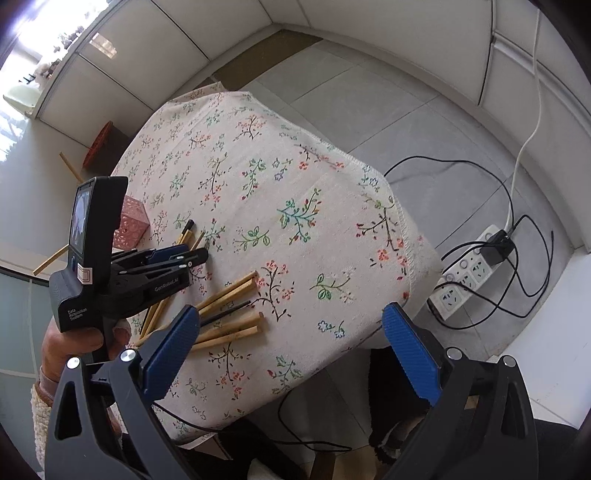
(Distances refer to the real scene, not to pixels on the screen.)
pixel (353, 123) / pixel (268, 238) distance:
47 cm
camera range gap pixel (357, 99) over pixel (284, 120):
24 cm
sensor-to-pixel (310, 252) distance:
20 cm
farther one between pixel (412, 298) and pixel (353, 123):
Pixel (353, 123)
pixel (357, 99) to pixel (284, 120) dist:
39 cm
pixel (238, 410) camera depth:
19 cm
